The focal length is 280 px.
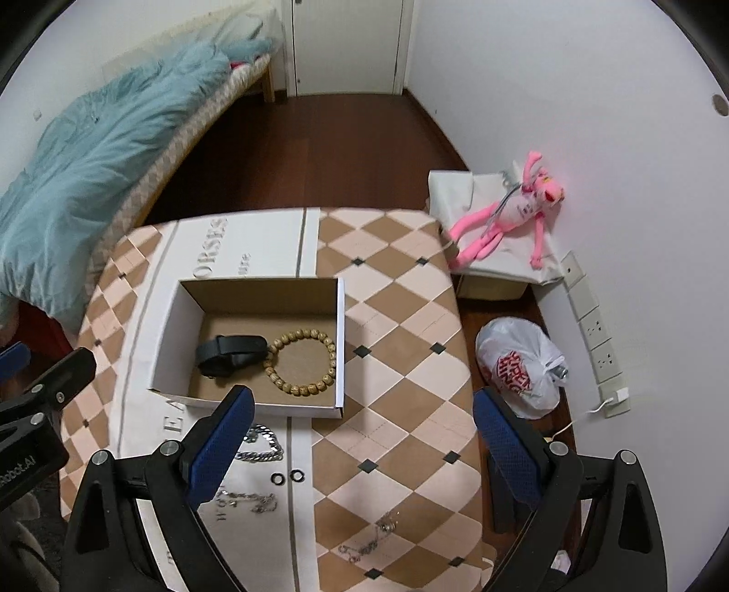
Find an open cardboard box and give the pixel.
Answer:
[340, 347]

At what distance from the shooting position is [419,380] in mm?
282

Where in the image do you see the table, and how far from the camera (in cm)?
(402, 328), 31.3 cm

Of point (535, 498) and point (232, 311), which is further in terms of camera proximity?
point (232, 311)

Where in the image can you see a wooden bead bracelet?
(303,363)

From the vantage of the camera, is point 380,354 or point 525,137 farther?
point 525,137

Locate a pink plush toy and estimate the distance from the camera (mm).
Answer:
(511,214), 702 mm

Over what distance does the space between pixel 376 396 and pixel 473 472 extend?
131 mm

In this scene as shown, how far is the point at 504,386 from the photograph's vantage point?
23.43 inches

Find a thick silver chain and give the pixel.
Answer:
(262, 445)

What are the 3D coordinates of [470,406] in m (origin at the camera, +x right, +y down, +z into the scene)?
(0.113, 0.116, 0.268)

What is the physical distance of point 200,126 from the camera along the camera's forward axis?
720 millimetres

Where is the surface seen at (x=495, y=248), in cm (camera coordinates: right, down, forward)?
(37.3, -13.9, 73.6)

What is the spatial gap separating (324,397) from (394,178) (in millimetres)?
1156

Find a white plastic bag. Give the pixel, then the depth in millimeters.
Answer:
[521,365], 555 millimeters

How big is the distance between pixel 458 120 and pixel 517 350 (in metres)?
1.155

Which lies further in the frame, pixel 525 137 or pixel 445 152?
pixel 445 152

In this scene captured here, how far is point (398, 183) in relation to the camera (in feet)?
3.937

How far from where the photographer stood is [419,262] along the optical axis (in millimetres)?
365

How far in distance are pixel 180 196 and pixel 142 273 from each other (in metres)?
1.056

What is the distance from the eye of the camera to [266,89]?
1654 millimetres

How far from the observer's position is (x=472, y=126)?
1.034 metres

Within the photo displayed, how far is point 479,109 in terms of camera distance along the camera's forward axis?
0.935 m
